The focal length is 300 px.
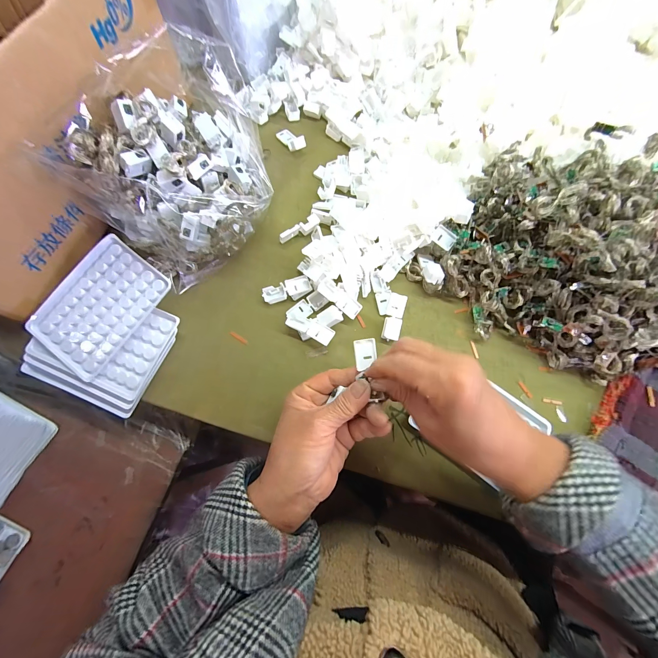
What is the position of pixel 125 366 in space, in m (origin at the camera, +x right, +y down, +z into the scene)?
(-0.210, 0.039, 0.311)

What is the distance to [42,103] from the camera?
25.8 cm

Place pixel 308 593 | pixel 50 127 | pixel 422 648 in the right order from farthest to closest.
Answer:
pixel 50 127
pixel 308 593
pixel 422 648

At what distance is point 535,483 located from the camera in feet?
0.656

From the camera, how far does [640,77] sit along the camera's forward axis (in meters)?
0.370

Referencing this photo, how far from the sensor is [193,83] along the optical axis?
1.093 feet

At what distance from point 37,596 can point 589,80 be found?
33.02 inches

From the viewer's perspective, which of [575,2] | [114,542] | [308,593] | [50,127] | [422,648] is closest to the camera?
[422,648]

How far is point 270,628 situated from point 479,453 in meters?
0.176

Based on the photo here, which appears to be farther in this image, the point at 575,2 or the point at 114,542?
the point at 575,2

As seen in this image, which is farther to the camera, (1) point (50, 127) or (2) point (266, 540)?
(1) point (50, 127)

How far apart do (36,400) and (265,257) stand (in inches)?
12.50

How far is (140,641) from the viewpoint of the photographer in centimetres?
23.4

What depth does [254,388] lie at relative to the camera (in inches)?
12.93

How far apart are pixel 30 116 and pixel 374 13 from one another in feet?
1.354

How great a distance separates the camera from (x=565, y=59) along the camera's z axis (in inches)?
14.95

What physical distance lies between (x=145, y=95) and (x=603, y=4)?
1.777 feet

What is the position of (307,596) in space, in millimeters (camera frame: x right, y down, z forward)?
(-16, 198, 224)

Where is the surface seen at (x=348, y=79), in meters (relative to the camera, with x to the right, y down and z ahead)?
(0.028, -0.356, 0.431)

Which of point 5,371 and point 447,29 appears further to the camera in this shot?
point 447,29

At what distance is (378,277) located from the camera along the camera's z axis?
370 mm

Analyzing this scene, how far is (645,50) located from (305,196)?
444 millimetres

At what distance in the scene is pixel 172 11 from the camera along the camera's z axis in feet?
1.329
